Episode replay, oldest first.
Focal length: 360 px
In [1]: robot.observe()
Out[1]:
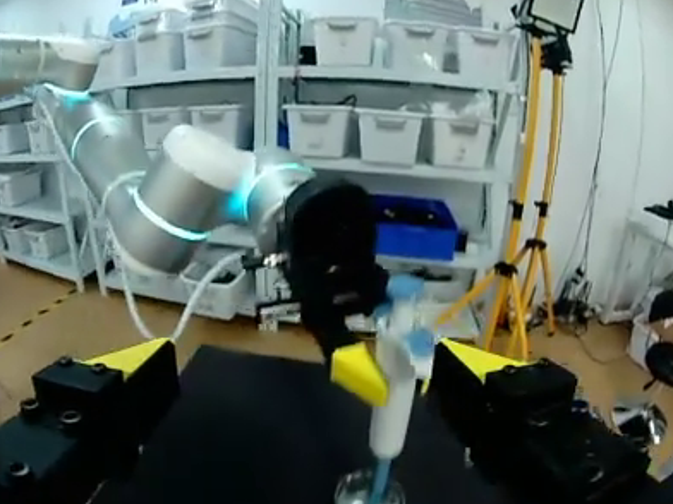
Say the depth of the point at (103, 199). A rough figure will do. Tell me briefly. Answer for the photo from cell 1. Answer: Looks like 36 cm.
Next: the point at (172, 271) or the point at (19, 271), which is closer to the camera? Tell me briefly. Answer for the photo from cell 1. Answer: The point at (172, 271), I think.
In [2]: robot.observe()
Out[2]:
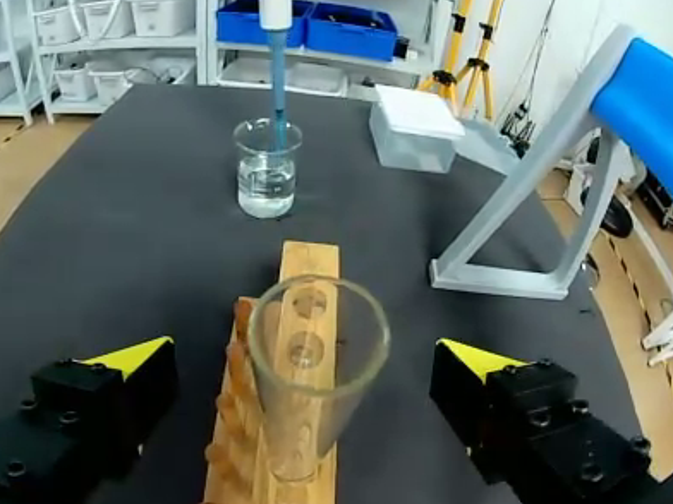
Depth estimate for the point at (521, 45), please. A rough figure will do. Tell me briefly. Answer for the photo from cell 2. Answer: Somewhere near 186 cm.
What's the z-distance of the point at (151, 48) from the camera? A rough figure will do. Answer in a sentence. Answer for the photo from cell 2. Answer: The point at (151, 48) sits about 170 cm away.
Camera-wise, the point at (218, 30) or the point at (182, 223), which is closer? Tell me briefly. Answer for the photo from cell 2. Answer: The point at (182, 223), I think.
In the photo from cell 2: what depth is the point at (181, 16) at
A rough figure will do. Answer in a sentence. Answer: It's roughly 142 cm from the lens.
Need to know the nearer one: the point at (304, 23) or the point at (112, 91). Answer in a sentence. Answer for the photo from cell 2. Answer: The point at (304, 23) is nearer.
